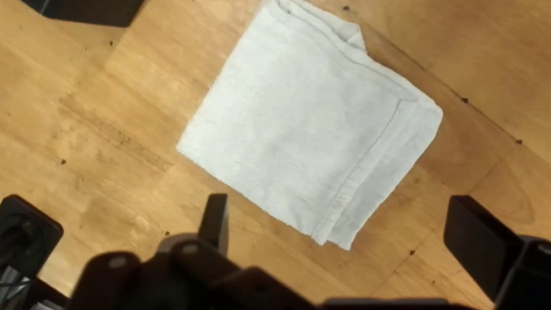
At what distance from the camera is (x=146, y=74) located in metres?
0.411

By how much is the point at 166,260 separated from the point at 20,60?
405mm

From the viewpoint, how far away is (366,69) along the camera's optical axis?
383 millimetres

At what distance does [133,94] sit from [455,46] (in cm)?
31.9

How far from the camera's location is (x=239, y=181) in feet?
1.386

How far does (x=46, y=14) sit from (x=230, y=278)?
0.851ft

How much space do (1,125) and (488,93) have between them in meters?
0.504

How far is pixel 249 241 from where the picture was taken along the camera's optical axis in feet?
1.482

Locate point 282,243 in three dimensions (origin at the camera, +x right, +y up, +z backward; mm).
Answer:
(8, -98, -450)

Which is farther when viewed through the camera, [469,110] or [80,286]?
[469,110]

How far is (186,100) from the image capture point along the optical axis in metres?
0.415

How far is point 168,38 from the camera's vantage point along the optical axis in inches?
15.77

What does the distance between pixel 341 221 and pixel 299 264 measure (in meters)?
0.081

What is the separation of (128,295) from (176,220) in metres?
0.367

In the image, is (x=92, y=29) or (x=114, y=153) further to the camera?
(x=114, y=153)

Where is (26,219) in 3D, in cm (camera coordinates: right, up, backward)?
(-28.1, -7.3, -45.2)

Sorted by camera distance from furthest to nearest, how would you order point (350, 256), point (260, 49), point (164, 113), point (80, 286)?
1. point (350, 256)
2. point (164, 113)
3. point (260, 49)
4. point (80, 286)

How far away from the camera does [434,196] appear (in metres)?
0.425

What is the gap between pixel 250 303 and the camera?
86 millimetres

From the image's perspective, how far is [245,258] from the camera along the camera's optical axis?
1.500ft

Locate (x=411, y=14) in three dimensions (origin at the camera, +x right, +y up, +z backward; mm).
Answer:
(126, 130, -381)

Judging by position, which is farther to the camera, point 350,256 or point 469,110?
point 350,256

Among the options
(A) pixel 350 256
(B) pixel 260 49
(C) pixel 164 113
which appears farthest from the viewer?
(A) pixel 350 256
